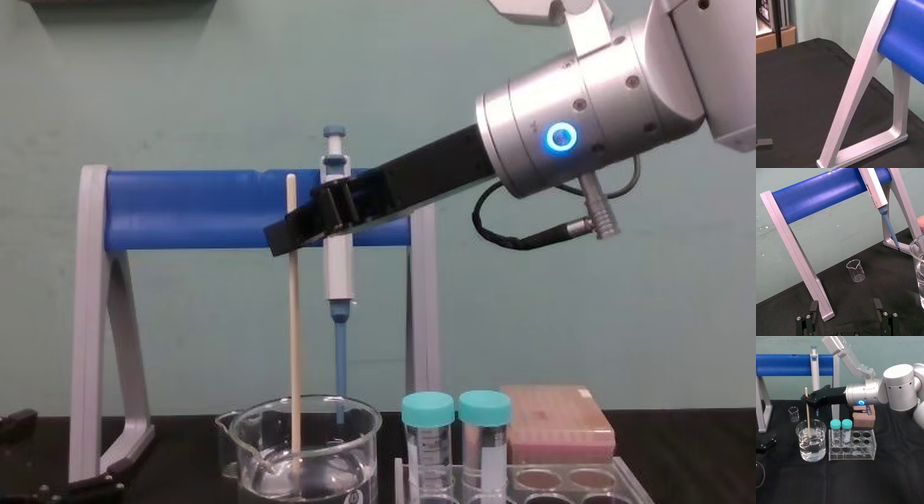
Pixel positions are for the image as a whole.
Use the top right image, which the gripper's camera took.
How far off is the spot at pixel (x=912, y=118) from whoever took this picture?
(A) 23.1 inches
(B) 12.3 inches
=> A
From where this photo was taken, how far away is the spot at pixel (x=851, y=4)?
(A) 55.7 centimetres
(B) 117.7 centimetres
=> B
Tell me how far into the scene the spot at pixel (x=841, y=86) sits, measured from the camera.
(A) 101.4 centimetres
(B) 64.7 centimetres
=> B
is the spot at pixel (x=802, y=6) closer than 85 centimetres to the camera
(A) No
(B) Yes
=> A
